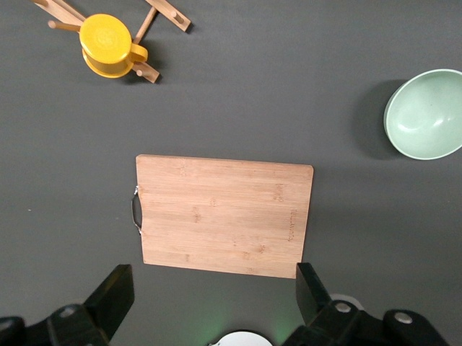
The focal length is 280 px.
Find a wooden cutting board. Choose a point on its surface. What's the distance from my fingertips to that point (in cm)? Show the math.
Where the fingertips would meet: at (215, 281), depth ≈ 16.4 cm
Wooden cutting board: at (219, 215), depth ≈ 54.6 cm
Ahead = object depth − fingertip depth = 54.6 − 16.4 = 38.2 cm
Right of the fingertips ≈ -1.7 cm
Down from the fingertips ≈ 1.5 cm
Total distance = √(ahead² + right² + down²) = √(38.2² + (-1.7)² + 1.5²) = 38.3 cm
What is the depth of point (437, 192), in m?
0.50
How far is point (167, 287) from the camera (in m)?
0.62
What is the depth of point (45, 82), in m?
0.52
